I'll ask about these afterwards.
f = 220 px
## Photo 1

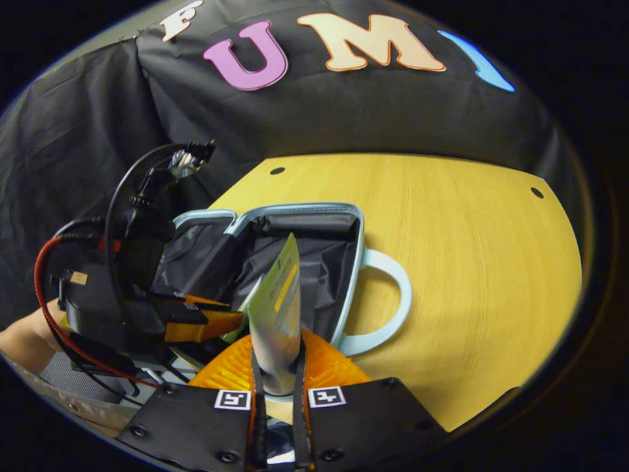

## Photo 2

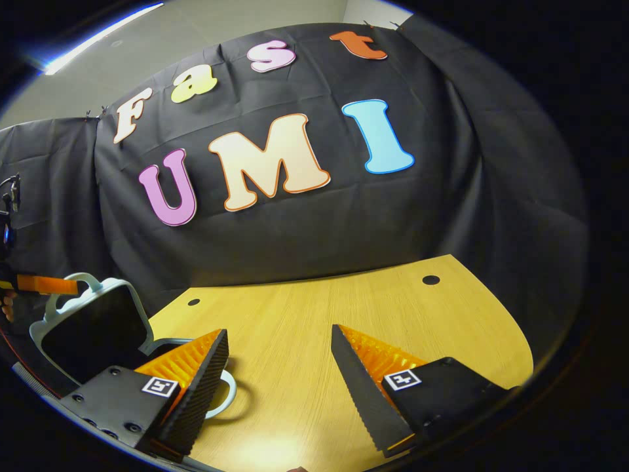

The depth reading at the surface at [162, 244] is 70.8 centimetres.
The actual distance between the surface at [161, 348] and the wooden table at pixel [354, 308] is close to 54.5 centimetres.
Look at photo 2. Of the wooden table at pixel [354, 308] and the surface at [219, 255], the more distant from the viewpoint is the surface at [219, 255].
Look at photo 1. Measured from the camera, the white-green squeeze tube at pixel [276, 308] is 8.8 centimetres away.
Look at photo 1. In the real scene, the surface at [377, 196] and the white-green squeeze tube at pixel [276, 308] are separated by 44.9 centimetres, point to point.
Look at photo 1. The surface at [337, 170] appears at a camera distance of 60.7 centimetres.
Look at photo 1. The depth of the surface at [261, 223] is 40.9 centimetres.
